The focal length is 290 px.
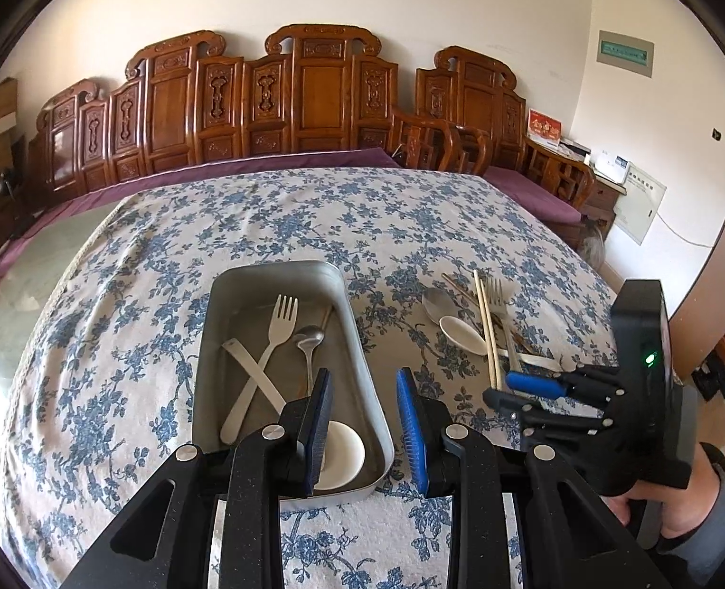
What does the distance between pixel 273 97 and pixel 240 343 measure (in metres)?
1.23

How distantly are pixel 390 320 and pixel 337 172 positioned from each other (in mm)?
473

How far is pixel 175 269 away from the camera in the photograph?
33.7cm

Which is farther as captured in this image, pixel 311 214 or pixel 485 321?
pixel 311 214

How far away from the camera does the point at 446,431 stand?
7.4cm

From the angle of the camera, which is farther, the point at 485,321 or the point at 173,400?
the point at 485,321

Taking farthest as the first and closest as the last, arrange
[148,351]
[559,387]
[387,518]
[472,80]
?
[472,80] → [148,351] → [559,387] → [387,518]

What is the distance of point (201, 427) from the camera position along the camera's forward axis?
156 mm

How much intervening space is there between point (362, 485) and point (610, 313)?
45.5cm

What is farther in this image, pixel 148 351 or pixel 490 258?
pixel 490 258

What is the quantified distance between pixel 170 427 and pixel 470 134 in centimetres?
108.8

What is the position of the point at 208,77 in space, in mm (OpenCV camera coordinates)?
(-680, -964, 886)

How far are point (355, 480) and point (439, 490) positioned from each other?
0.489ft

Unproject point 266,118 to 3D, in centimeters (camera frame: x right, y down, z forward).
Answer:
(-42.1, -77.2, 106.0)

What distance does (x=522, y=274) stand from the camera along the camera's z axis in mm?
402

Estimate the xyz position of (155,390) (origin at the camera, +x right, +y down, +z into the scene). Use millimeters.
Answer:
(-192, 86, 209)

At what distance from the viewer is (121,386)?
203 mm

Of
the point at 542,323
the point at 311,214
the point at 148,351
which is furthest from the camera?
the point at 311,214

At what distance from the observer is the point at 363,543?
14.4 centimetres

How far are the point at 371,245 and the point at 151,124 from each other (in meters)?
1.30

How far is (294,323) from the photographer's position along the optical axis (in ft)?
0.90

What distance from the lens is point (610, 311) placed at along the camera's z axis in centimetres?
35.6

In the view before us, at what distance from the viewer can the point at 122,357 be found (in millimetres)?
226
